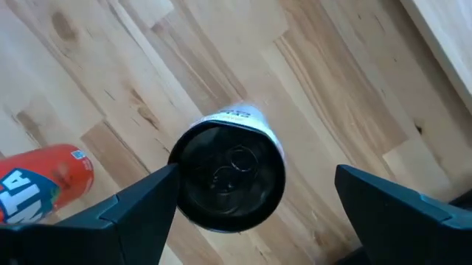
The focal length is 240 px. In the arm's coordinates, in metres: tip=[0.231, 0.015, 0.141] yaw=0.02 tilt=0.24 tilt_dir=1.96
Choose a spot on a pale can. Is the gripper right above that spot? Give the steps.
Pale can: pixel (230, 165)
Where the gripper would land: (263, 168)
Offset right in the picture ≈ -0.016 m
Offset up in the picture ≈ 0.001 m
Picture right, in the arm's axes = (cos(yaw), sin(yaw)) = (cos(0.02), sin(0.02)) = (1.000, 0.020)
Picture up, in the arm's axes = (-sin(yaw), cos(yaw)) = (-0.020, 1.000)
Move = offset right * picture right + offset up * picture up = -0.016 * (1.000, 0.020) + 0.001 * (-0.020, 1.000) = (-0.016, 0.001) m
Target = tip + move = (0.231, 0.015) + (-0.016, 0.001) = (0.215, 0.016) m
Length of the move = sqrt((-0.016)^2 + 0.001^2) = 0.016 m
Lined up (within 0.02 m)? 0.016 < 0.02, so yes
